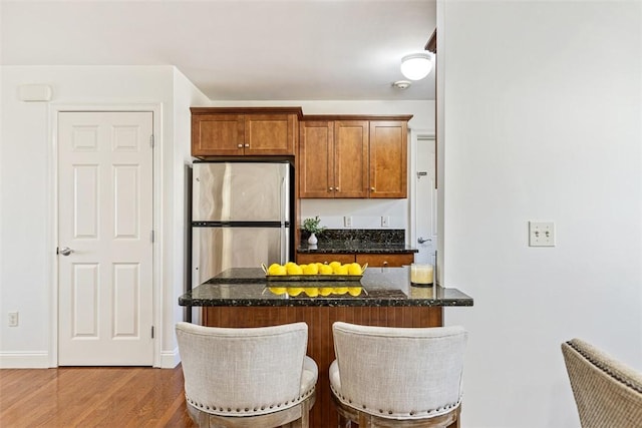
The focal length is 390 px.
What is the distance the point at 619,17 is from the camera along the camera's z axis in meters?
1.78

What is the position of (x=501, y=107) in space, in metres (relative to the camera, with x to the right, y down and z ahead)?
(0.84, -0.49, 1.80)

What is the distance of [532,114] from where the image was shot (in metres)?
1.80

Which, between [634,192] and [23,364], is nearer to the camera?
[634,192]

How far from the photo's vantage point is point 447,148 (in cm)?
180

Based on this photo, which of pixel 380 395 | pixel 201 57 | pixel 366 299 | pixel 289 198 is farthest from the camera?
pixel 289 198

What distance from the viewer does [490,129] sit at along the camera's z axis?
70.9 inches

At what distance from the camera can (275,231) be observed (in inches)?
135

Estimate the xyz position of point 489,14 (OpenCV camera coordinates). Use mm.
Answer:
(781, -928, 1798)

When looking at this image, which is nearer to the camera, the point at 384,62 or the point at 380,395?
the point at 380,395

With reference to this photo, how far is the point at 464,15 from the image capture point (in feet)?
5.90

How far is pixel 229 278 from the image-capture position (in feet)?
6.81

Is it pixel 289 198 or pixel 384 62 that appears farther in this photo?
pixel 289 198

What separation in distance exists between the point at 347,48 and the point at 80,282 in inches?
110

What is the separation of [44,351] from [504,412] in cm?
336

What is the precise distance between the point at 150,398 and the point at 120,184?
5.43 feet

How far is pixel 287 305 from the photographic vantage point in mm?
1557

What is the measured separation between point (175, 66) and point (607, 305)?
3.28 metres

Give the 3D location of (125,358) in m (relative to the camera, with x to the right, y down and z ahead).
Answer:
(-1.58, 1.17, 3.13)

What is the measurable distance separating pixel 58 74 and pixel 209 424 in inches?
123

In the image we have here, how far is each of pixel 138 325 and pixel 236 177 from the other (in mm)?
1454

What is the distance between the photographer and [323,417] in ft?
5.96

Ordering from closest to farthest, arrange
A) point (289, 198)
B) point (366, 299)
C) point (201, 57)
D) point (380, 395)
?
point (380, 395) → point (366, 299) → point (201, 57) → point (289, 198)
